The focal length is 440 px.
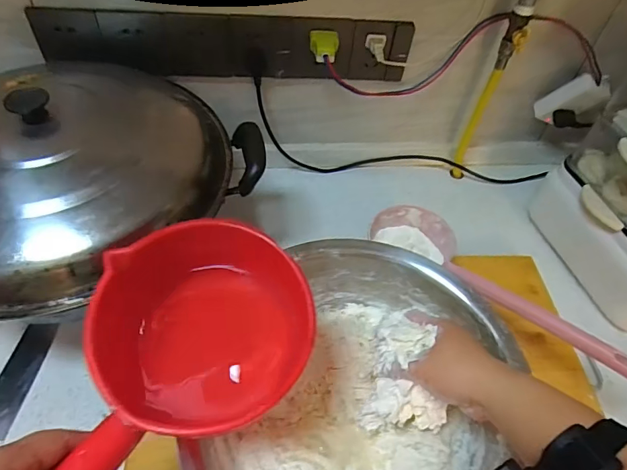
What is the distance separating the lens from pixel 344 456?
471 mm

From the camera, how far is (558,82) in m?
0.738

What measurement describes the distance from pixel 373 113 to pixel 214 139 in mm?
347

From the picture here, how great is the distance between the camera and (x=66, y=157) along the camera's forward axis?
44.2 cm

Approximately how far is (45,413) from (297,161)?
20.36 inches

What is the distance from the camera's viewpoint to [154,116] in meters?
0.485

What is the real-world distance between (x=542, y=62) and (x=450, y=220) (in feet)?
0.941

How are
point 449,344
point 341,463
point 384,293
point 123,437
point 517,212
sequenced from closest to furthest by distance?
point 123,437 < point 449,344 < point 341,463 < point 384,293 < point 517,212

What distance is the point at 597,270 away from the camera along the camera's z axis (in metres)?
0.647

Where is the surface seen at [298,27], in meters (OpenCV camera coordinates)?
(-0.021, -0.291, 0.619)

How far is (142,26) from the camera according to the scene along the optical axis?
0.585 meters

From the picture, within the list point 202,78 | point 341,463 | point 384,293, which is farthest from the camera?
point 202,78

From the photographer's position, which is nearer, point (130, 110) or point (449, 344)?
point (449, 344)

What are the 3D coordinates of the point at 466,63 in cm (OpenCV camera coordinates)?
(24.4, -27.5, 70.6)

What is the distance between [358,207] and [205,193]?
1.022 feet

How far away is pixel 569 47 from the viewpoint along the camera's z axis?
68.2cm

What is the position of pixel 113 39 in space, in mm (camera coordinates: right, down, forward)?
(-267, -260, 587)

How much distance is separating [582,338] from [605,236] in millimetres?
233

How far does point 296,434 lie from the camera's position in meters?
0.473

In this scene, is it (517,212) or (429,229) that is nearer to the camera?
(429,229)

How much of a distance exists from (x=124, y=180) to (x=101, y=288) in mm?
148

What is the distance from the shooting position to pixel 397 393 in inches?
16.72
